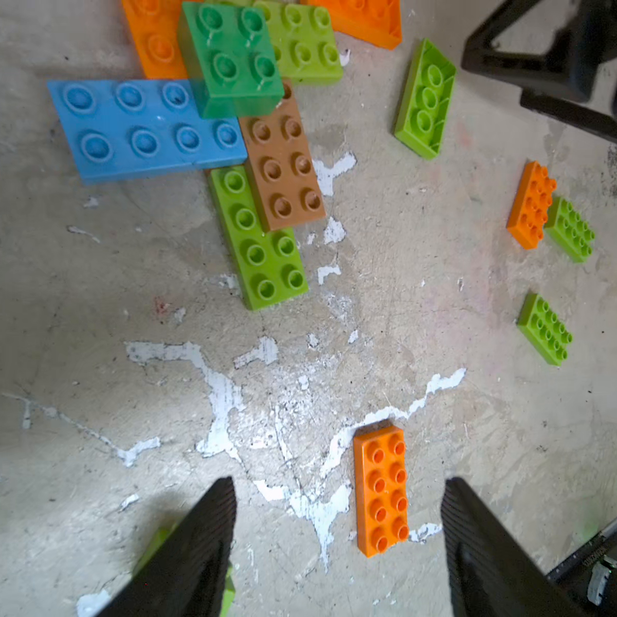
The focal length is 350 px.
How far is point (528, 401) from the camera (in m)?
0.305
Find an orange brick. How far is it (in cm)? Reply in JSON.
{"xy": [380, 448], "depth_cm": 20.2}
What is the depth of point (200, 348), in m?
0.163
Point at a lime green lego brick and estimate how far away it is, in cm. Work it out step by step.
Pixel: (421, 121)
Endpoints: (414, 151), (437, 48)
Apparent size = √((437 - 414)² + (151 - 48)²) = 106 px
Physical size ≈ 6.9 cm
Depth = focal length × physical size / apparent size = 350 × 6.9 / 106 = 22.8 cm
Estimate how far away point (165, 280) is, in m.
0.155
